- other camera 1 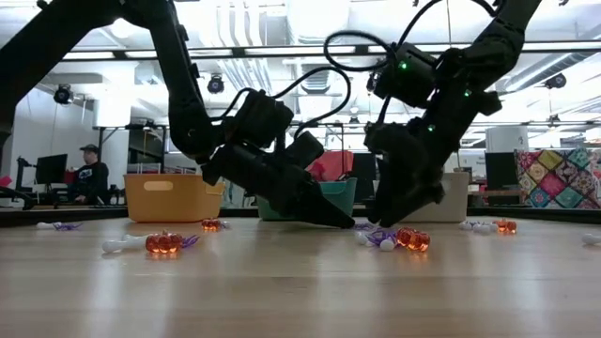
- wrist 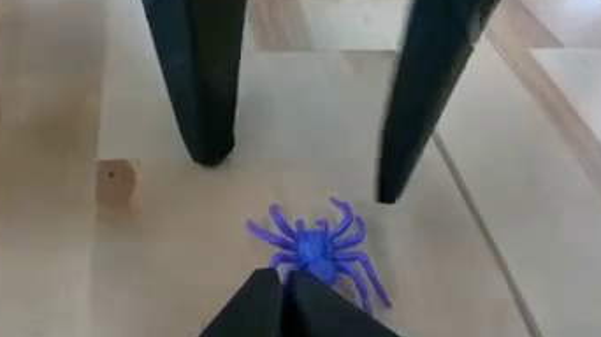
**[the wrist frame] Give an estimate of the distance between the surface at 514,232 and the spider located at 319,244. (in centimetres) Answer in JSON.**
{"result_cm": 4.6}

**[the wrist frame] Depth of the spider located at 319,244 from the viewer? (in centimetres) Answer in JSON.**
{"result_cm": 12.2}

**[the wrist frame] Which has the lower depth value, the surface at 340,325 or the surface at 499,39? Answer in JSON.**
{"result": "surface at 340,325"}

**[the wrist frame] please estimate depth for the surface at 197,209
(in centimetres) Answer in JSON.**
{"result_cm": 12.6}

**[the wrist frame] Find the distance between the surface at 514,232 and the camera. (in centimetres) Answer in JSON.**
{"result_cm": 13.5}

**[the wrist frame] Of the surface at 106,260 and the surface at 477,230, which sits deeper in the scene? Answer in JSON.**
{"result": "surface at 477,230"}

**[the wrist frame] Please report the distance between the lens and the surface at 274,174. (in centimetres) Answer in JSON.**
{"result_cm": 13.7}

